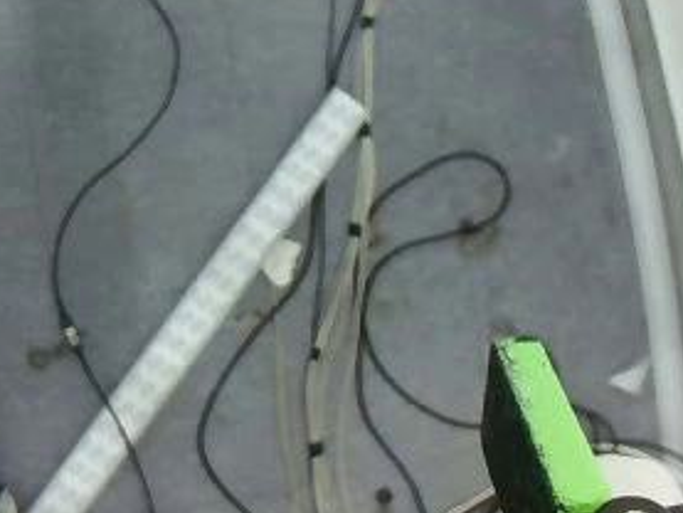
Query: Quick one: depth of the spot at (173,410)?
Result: Seen from the camera, the spot at (173,410) lies at a depth of 120.3 centimeters.
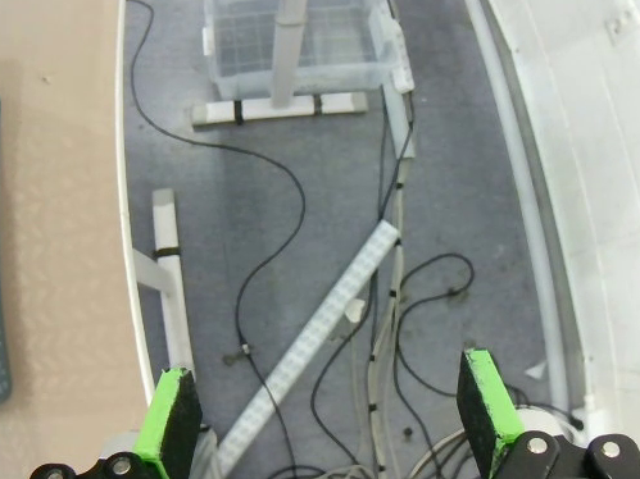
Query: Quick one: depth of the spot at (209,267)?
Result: Seen from the camera, the spot at (209,267) lies at a depth of 120.6 centimeters.
